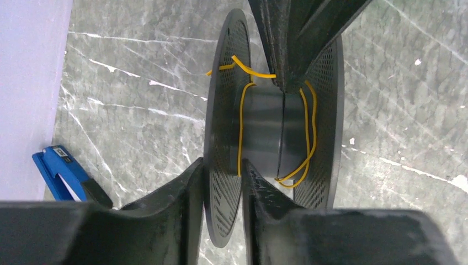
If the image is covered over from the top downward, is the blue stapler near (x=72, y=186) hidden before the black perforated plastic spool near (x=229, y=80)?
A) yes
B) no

B

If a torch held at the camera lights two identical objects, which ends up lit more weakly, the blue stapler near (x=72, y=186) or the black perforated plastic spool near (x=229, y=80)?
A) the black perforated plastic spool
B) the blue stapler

B

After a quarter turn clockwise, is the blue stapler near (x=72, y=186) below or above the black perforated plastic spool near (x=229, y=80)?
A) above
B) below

A

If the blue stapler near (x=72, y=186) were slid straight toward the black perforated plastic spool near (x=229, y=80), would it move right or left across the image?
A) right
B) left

A

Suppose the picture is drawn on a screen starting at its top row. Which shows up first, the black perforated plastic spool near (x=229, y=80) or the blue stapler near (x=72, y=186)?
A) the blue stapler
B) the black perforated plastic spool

B

